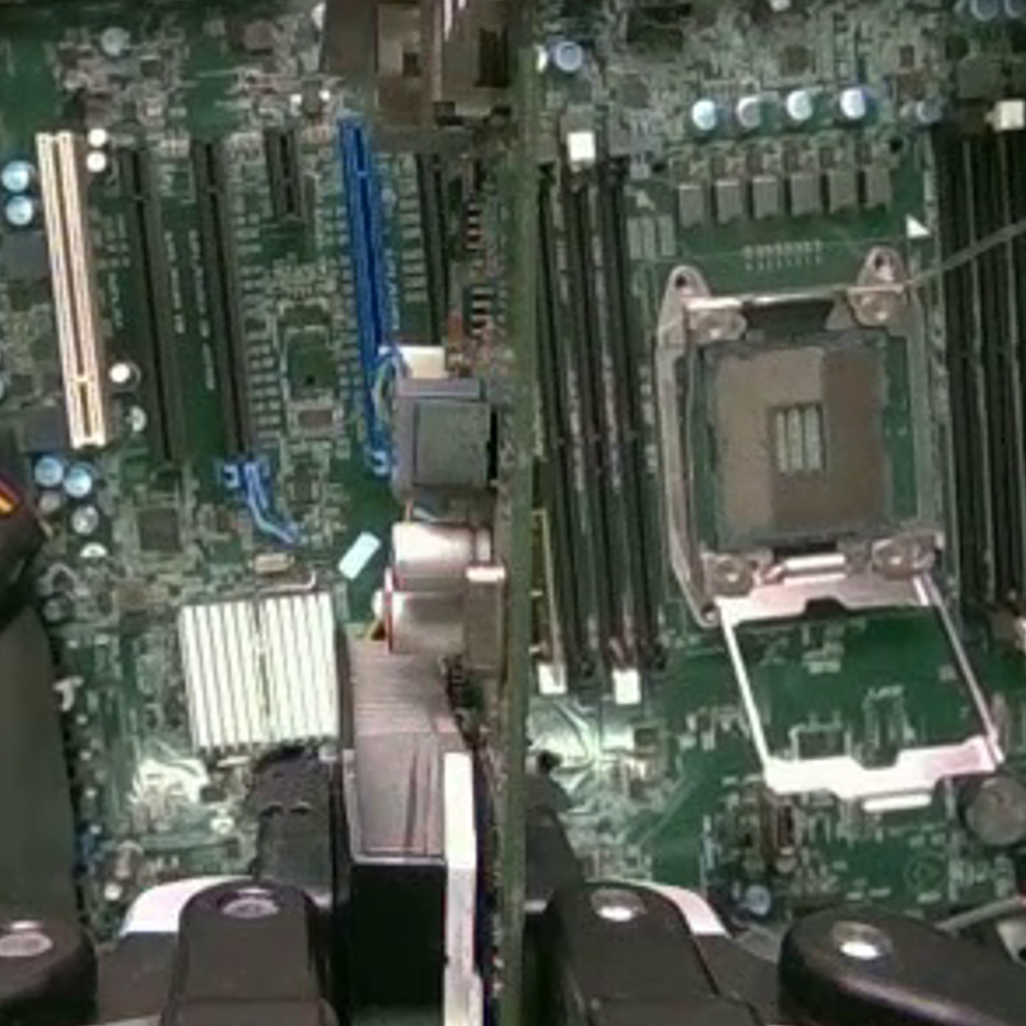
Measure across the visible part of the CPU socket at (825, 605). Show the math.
Physical size ≈ 13.8 cm
Opposite edges: (772, 290), (859, 805)
Size in the image = √((859 − 772)² + (805 − 290)²) = 522 px
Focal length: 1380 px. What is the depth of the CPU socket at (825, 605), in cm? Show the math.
Depth = focal length × physical size ÷ size in the image = 1380 × 13.8 ÷ 522 = 36.5 cm
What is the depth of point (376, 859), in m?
0.12
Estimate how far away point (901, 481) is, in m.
0.39
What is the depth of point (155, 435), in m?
0.39
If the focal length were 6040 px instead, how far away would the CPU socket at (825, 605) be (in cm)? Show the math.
Depth = focal length × physical size ÷ size in the image = 6040 × 13.8 ÷ 522 = 159.7 cm
